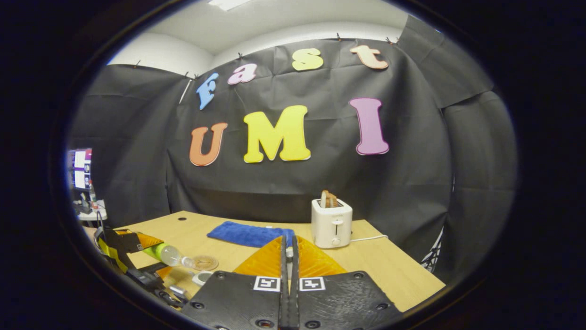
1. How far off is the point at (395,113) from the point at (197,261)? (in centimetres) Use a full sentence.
The point at (197,261) and the point at (395,113) sit about 100.9 centimetres from each other.
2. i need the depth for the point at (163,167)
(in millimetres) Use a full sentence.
In this image, the depth of the point at (163,167) is roughly 880 millimetres.
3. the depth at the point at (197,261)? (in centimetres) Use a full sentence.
From the lens, the point at (197,261) is about 30.8 centimetres away.
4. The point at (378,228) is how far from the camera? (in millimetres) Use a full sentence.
The depth of the point at (378,228) is 611 millimetres.
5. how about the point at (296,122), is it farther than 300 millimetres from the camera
yes
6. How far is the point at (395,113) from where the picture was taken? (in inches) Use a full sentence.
The depth of the point at (395,113) is 22.8 inches.
